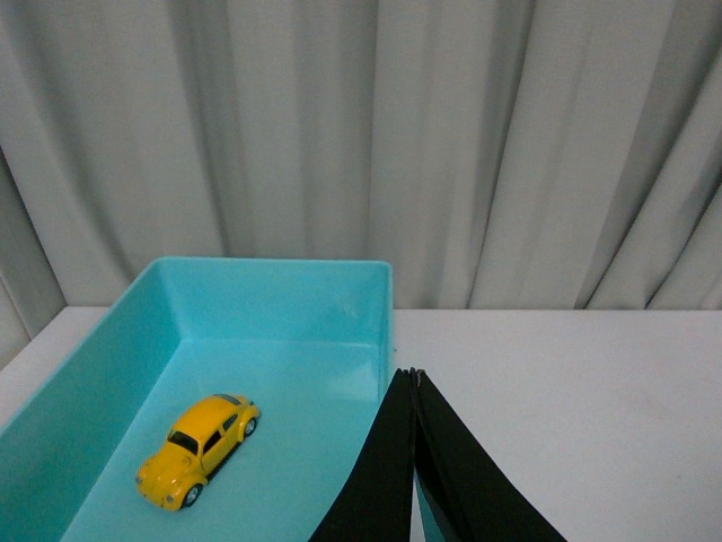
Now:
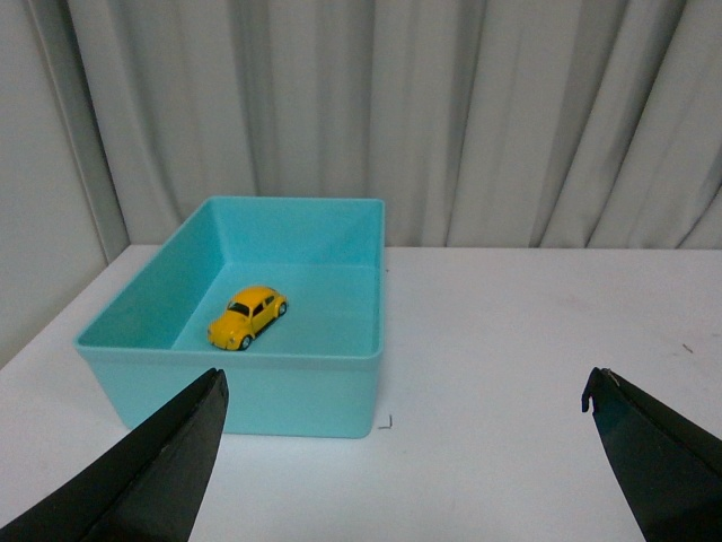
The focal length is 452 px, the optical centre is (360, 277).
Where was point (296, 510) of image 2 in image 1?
out of view
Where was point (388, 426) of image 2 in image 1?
hidden
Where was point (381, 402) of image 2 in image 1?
hidden
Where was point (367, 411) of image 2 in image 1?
hidden
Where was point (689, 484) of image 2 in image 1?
on the gripper
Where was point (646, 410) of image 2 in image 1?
on the gripper
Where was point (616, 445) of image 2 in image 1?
on the gripper
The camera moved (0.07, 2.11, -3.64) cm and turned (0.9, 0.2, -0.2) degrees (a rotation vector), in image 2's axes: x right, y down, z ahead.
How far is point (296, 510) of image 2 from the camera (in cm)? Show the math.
In image 1: out of view, so can't triangulate
Estimated depth ~ 34.0 cm
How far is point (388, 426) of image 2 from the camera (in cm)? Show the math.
In image 1: hidden, so can't triangulate
Estimated depth ~ 40.9 cm
